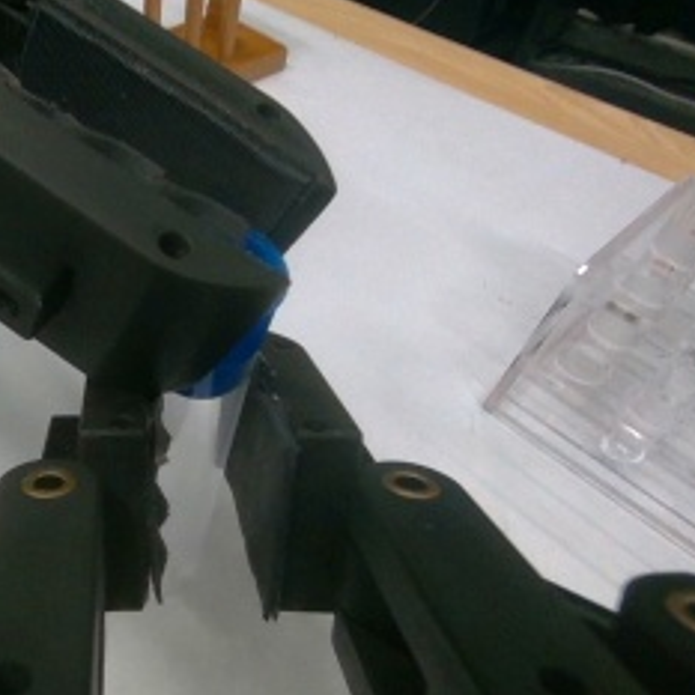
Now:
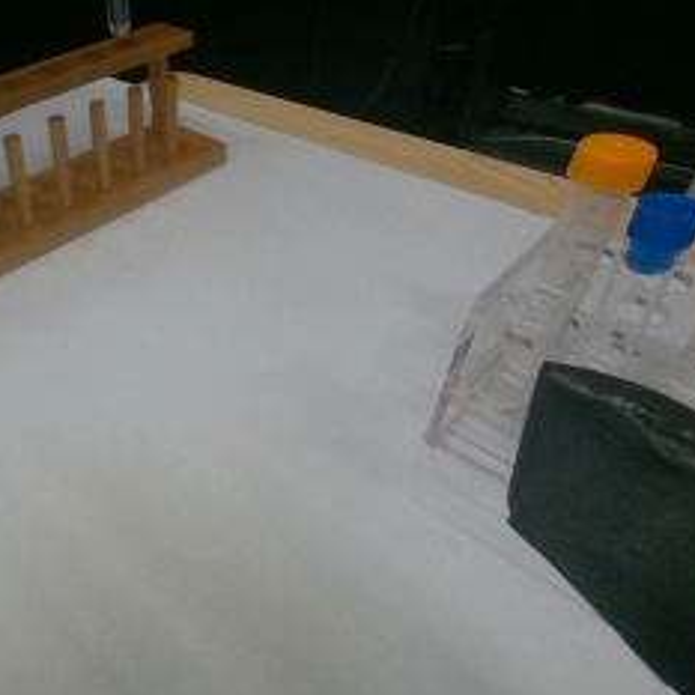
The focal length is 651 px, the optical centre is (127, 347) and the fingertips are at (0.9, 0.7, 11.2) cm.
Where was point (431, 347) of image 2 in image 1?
[495, 303]
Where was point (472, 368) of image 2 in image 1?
[556, 336]
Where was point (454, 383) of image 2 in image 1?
[534, 350]
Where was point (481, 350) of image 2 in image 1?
[570, 318]
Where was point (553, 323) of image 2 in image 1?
[662, 299]
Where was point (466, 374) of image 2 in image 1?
[548, 342]
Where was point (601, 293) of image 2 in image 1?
out of view
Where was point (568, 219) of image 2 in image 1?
out of view
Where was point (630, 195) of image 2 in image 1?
out of view
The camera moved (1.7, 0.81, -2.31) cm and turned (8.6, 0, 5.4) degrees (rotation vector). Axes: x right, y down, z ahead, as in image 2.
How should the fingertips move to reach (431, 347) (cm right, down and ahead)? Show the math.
Same point in image 1: (495, 303)
Lens distortion: small
Without the rotation = (495, 303) rotated by (-8.6, 0, -5.4) degrees = (493, 366)
Shift in x = 493 - 431 = 62 px
Pixels from centre = 493 - 127 = 366 px
Depth = (focal length · move right - pixels from centre · move ahead) / shift = (651 · 1.7 - 366 · (-2.31)) / 62 = (1106.7 - (-845.46)) / 62 = 1952.16 / 62 = 31.5 cm
Right of the camera = (x - centre x) · depth / focal length = (431 - 127) · 31.5 / 651 = 14.7 cm
Down from the camera = (y - centre y) · depth / focal length = (347 - 347) · 31.5 / 651 = 0.0 cm
Offset = (right, down, depth) - fingertips = (14.7, 0.0, 31.5) - (0.9, 0.7, 11.2) = (13.8, -0.7, 20.3) cm
Between the fingers? no
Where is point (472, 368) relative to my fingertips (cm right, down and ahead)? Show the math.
Same point in image 1: (556, 336)
Lens distortion: small
Without the rotation = (556, 336) rotated by (-8.6, 0, -5.4) degrees = (559, 393)
Shift in x = 559 - 472 = 87 px
Pixels from centre = 559 - 127 = 432 px
Depth = (focal length · move right - pixels from centre · move ahead) / shift = (651 · 1.7 - 432 · (-2.31)) / 87 = (1106.7 - (-997.92)) / 87 = 2104.62 / 87 = 24.2 cm
Right of the camera = (x - centre x) · depth / focal length = (472 - 127) · 24.2 / 651 = 12.8 cm
Down from the camera = (y - centre y) · depth / focal length = (368 - 347) · 24.2 / 651 = 0.8 cm
Offset = (right, down, depth) - fingertips = (12.8, 0.8, 24.2) - (0.9, 0.7, 11.2) = (11.9, 0.1, 13.0) cm
Between the fingers? no
